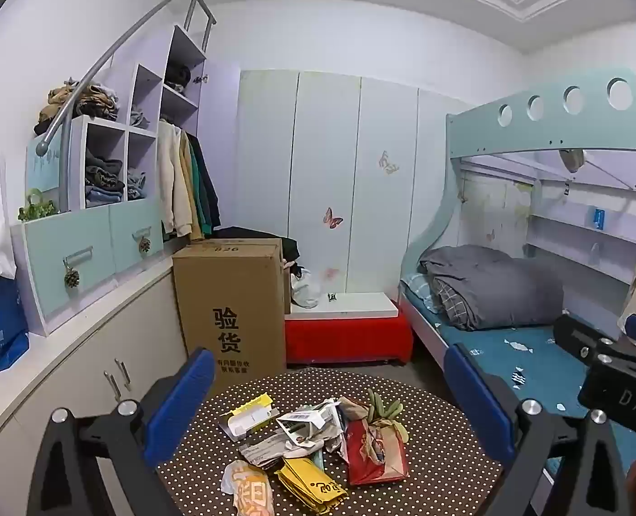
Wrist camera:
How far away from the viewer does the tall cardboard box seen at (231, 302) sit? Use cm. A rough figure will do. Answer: 110
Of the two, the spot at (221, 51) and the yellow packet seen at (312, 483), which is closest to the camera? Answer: yellow packet seen at (312, 483)
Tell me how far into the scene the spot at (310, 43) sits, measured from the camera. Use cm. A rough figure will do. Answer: 148
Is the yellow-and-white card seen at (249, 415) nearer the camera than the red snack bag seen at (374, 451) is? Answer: no
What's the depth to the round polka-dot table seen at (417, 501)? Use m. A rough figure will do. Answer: 0.26
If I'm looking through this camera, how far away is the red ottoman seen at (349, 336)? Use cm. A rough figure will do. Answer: 158
